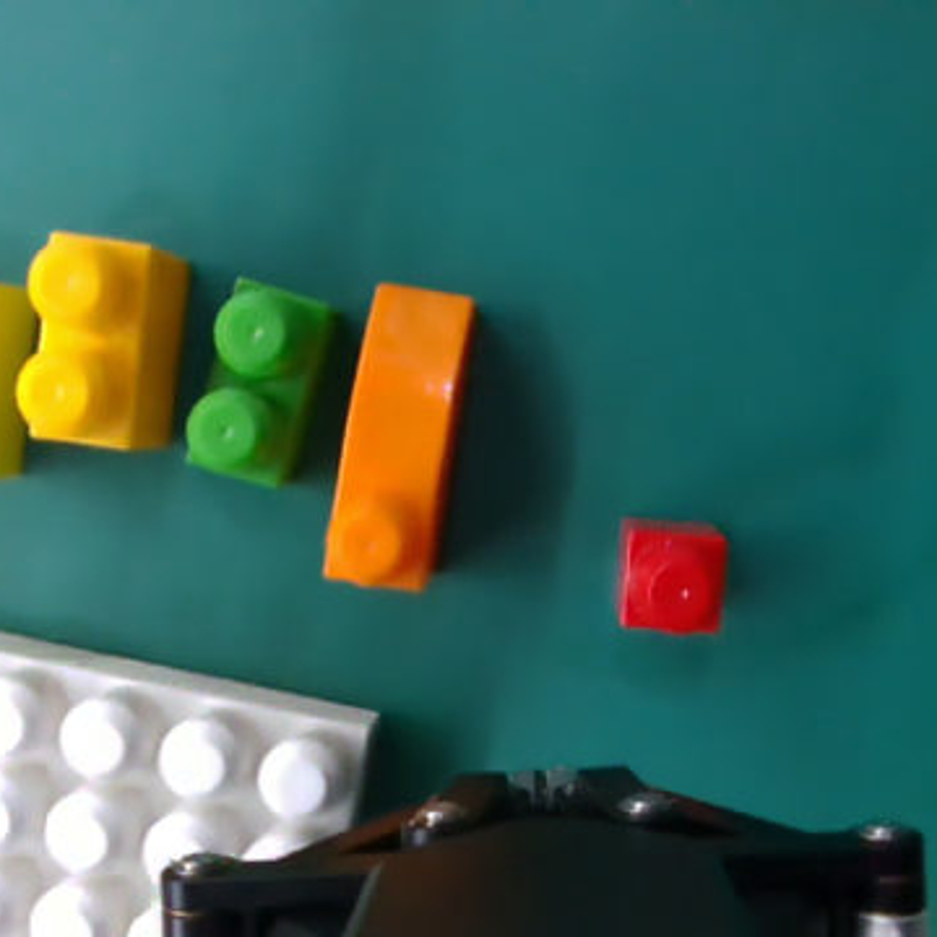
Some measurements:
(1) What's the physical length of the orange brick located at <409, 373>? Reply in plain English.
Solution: 3.8 inches, roughly.
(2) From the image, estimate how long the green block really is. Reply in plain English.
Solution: I'd say 2.3 inches.
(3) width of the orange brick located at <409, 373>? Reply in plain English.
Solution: Something like 1.3 inches.
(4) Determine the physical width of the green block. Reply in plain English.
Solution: About 1.2 inches.
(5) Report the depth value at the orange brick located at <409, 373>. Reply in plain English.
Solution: Its depth is about 14.5 inches.
